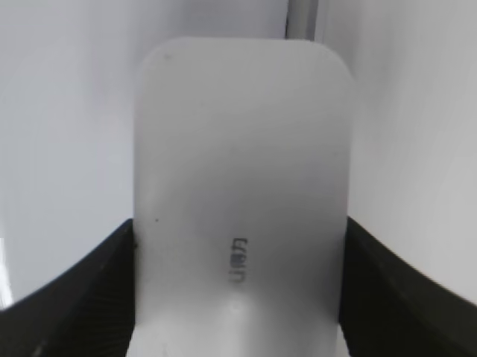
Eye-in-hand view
Wrist camera up/down from the gripper's centerline toward the eraser near x=242, y=187 - Up.
lens-to-eraser near x=242, y=187 distance - 10.1cm.
